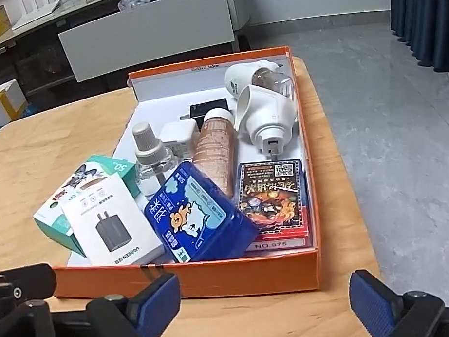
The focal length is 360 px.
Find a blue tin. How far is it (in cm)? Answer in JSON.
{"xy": [199, 220], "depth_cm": 24.6}
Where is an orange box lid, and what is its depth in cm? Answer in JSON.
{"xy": [214, 277], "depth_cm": 22.8}
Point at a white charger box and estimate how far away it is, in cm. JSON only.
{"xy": [111, 224], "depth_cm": 26.2}
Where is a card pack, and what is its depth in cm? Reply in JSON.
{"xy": [274, 200], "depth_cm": 28.6}
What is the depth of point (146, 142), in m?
0.299
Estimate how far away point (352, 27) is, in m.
1.608
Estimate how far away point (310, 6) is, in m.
1.541
